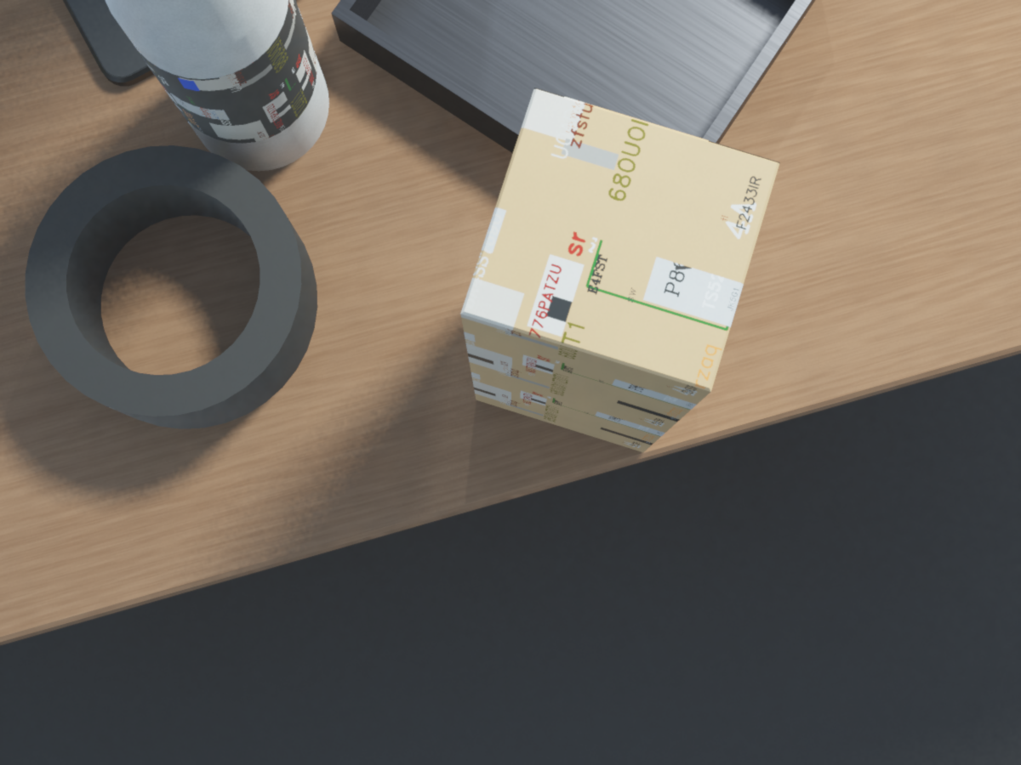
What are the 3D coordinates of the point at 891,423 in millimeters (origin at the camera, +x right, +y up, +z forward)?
(384, -42, 1434)

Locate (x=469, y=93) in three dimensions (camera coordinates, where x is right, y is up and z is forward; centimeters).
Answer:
(-1.7, 11.9, 58.5)

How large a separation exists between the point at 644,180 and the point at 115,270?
289mm

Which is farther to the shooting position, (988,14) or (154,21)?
(988,14)

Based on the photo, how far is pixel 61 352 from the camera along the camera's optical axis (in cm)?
55.3

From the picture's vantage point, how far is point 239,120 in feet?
1.789

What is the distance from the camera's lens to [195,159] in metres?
0.564

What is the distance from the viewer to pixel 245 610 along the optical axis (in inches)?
55.40

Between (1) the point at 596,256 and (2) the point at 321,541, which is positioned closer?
(1) the point at 596,256

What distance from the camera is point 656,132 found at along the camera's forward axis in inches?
16.05

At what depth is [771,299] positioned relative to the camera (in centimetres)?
60.6

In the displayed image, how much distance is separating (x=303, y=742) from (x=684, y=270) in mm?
1089

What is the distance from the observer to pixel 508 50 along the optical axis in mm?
617

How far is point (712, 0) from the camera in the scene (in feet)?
2.035

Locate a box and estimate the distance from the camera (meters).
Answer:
(611, 271), 0.402 meters

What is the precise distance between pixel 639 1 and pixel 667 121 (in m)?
0.055

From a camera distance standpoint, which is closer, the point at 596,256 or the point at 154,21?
the point at 596,256

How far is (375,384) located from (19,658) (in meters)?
0.946
